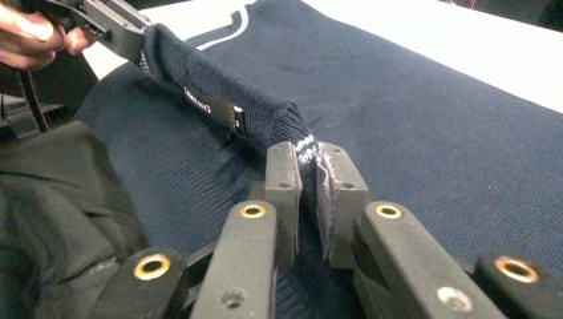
Q: how far is point (96, 271) from the small label at (206, 103) in real life
In inches, please. Just the number.
A: 5.4
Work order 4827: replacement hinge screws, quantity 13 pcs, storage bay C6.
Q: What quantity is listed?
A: 13 pcs
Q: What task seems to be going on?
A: Handling a garment, perhaps folding or spreading it
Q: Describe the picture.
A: Grey gripper jaws in the foreground pinch a navy garment near a dark label, while another gripper by a hand holds it at the upper left.
Q: What's the depth to the small label at (206, 103), in inches? Just the number.
A: 7.1
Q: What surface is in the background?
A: A white surface
Q: Does point (280, 96) appear closer to the camera than point (161, 60) in this picture? Return a boolean.
A: False
Q: Who's farther from the camera here, point (290, 250) or point (376, 181)?
A: point (376, 181)
